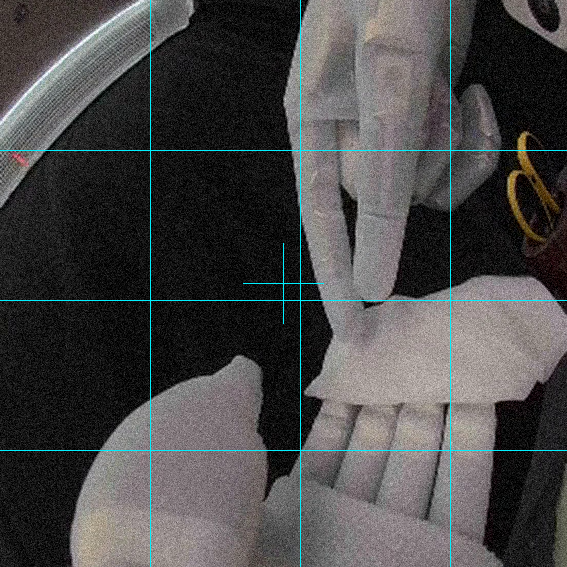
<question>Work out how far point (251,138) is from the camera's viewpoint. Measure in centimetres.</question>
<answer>82.5 cm</answer>
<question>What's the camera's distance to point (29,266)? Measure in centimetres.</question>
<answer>70.1 cm</answer>
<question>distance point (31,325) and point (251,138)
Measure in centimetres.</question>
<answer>80.1 cm</answer>
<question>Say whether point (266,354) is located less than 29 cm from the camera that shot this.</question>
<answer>No</answer>
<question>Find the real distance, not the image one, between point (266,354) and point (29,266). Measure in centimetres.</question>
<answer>83.0 cm</answer>
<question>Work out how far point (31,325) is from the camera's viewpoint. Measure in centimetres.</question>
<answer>62.4 cm</answer>
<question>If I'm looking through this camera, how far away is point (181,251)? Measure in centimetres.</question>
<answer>68.6 cm</answer>
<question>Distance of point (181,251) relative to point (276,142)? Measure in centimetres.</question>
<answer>37.9 cm</answer>
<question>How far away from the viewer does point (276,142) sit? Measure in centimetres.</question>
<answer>81.3 cm</answer>
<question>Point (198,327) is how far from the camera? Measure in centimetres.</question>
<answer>60.8 cm</answer>
